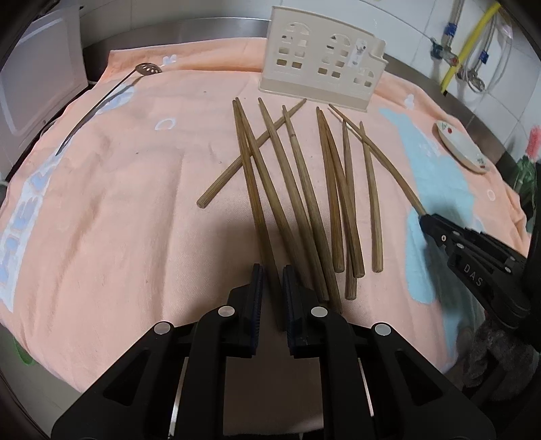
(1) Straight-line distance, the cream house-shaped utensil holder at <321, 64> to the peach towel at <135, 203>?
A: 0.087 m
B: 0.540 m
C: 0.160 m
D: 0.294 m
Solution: D: 0.294 m
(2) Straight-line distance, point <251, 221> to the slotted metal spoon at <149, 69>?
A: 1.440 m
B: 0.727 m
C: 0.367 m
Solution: C: 0.367 m
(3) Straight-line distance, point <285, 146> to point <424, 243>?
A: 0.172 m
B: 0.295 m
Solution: A: 0.172 m
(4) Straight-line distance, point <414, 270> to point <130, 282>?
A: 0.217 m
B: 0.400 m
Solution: A: 0.217 m
